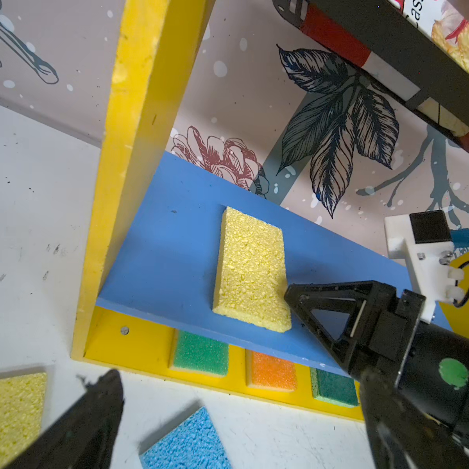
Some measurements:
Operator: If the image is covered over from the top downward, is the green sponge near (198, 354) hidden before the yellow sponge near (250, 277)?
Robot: No.
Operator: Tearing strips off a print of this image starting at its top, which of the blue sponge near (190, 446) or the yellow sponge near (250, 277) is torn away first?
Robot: The yellow sponge.
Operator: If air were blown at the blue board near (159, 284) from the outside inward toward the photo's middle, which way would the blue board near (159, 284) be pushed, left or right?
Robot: Right.
